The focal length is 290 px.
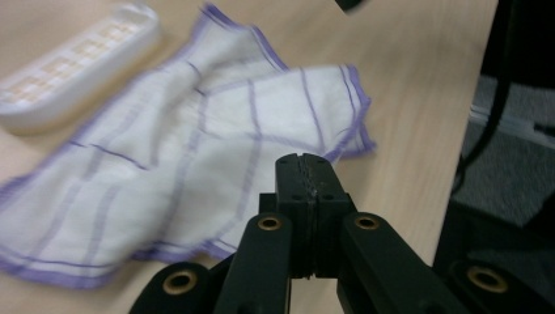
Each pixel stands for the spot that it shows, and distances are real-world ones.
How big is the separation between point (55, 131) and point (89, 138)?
30 millimetres

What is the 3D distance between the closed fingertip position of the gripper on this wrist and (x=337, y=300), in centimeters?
8.4

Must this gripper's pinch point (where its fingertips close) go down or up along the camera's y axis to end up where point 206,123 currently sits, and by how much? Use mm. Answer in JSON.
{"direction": "up", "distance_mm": 34}

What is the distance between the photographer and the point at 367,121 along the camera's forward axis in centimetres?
23.3

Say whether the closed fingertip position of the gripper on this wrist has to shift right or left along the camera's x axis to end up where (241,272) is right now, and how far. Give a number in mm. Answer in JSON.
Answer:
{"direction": "left", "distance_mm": 17}

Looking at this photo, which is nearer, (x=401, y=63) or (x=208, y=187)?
(x=208, y=187)

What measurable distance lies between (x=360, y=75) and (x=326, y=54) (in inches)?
1.71

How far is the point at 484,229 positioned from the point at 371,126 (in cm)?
19.3

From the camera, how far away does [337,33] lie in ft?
1.014

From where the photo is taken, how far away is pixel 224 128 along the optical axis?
0.225 metres

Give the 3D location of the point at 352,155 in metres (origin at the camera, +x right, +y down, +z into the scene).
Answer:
(0.056, -0.002, 0.212)

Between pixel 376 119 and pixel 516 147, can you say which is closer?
pixel 376 119

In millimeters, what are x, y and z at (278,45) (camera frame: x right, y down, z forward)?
(0, -116, 294)

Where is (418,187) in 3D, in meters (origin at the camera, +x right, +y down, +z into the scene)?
(0.098, 0.021, 0.197)

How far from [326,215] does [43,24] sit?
15.48 inches

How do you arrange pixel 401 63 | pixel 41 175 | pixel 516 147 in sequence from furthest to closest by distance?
pixel 516 147, pixel 401 63, pixel 41 175

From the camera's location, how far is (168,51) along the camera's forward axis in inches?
11.23

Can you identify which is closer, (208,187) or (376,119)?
(208,187)

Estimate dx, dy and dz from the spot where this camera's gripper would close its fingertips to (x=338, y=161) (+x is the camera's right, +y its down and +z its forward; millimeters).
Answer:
(35, -4, 94)

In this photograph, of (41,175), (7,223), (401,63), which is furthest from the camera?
(401,63)

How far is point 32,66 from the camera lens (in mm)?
249

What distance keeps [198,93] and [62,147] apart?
0.364 feet

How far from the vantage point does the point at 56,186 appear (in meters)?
0.192

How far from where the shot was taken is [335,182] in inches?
3.57

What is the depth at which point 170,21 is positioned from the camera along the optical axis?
0.320 meters

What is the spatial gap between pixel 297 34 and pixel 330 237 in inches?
10.83

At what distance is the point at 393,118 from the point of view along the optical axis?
0.773 ft
